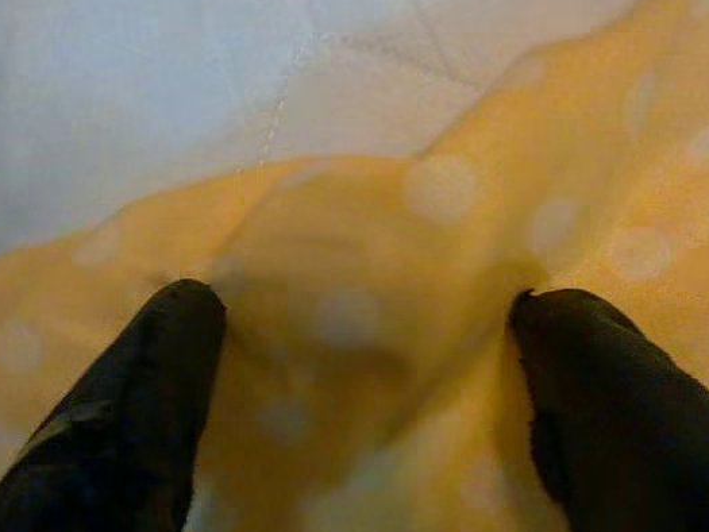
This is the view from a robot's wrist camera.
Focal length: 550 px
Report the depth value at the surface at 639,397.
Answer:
Around 6.9 centimeters
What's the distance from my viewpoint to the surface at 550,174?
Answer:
Around 9.7 centimeters
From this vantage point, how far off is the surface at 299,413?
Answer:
Around 9.7 centimeters
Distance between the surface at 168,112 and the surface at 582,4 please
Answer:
Around 9.3 centimeters
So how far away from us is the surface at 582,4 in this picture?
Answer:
Around 12.1 centimeters
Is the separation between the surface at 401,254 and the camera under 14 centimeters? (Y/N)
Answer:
Y
